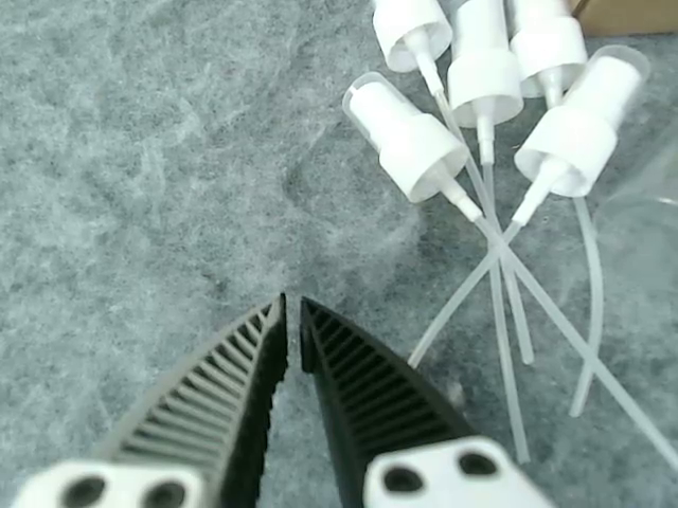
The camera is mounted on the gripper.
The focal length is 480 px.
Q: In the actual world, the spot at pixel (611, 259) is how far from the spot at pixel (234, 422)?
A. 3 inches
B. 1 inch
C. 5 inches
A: C. 5 inches
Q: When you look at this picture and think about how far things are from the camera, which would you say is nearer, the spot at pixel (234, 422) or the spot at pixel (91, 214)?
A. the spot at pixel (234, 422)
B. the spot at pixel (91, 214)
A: A. the spot at pixel (234, 422)
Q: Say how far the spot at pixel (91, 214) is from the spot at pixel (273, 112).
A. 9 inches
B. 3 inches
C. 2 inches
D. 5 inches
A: B. 3 inches
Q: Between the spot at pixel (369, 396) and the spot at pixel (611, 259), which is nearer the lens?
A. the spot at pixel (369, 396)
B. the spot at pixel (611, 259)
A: A. the spot at pixel (369, 396)
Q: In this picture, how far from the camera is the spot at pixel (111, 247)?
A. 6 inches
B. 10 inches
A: A. 6 inches
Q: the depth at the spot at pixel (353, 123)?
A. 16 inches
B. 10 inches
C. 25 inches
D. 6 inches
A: D. 6 inches
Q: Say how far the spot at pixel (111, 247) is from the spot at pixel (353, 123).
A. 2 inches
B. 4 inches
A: B. 4 inches
